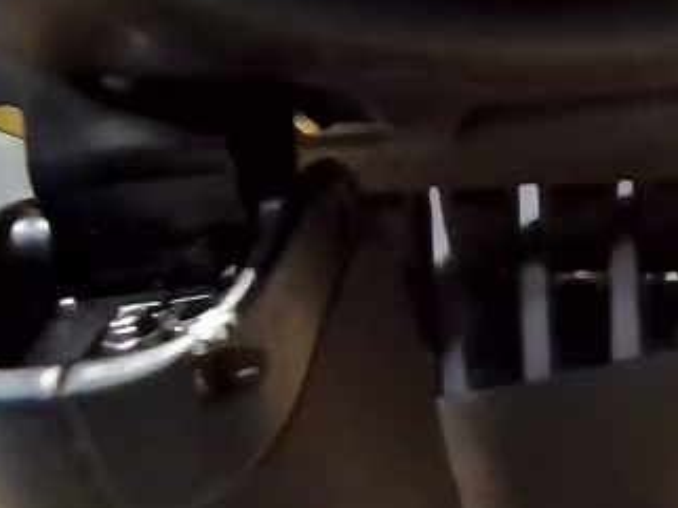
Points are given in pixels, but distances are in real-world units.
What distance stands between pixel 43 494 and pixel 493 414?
2.41 inches

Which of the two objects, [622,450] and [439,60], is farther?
[622,450]

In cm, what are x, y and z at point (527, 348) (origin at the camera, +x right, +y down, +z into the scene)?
(3.1, 1.6, 10.1)

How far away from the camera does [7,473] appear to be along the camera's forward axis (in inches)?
2.48

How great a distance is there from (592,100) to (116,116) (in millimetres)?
50

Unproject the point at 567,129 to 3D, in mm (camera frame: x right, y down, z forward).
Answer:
(26, -14, 70)

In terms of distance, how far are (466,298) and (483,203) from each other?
0.018 meters

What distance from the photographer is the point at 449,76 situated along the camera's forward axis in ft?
0.210

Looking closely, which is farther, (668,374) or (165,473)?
(668,374)

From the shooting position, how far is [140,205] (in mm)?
73

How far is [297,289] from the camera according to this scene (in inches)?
2.67

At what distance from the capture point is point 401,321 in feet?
0.269

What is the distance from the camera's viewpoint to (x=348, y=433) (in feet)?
0.236

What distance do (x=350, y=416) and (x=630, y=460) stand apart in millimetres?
48

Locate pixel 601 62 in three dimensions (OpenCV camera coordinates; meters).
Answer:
(0.026, -0.019, 0.059)

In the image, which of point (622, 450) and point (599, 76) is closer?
point (599, 76)

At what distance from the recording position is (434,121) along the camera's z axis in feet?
0.236

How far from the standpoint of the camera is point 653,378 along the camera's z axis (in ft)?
0.289

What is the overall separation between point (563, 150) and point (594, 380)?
0.123 ft

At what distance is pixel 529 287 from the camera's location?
3.96 inches
